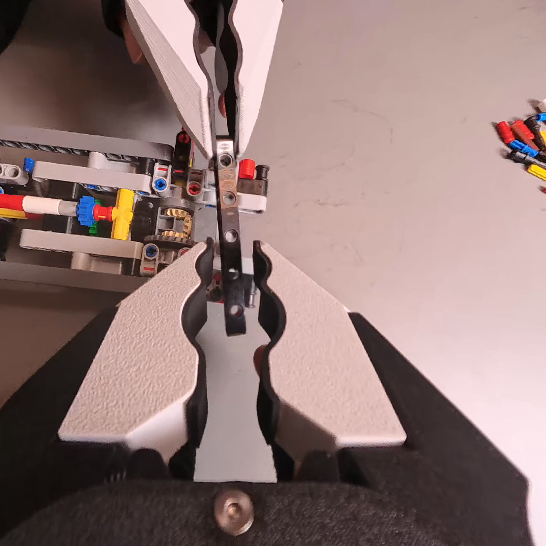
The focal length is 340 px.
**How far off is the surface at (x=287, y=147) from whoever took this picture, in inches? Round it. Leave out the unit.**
9

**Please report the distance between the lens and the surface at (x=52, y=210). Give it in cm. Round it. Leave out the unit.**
14

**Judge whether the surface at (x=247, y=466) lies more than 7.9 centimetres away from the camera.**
yes

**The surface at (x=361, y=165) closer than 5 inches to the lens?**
no

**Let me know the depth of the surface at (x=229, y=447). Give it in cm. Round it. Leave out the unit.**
16

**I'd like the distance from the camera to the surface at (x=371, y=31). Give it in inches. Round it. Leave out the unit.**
10

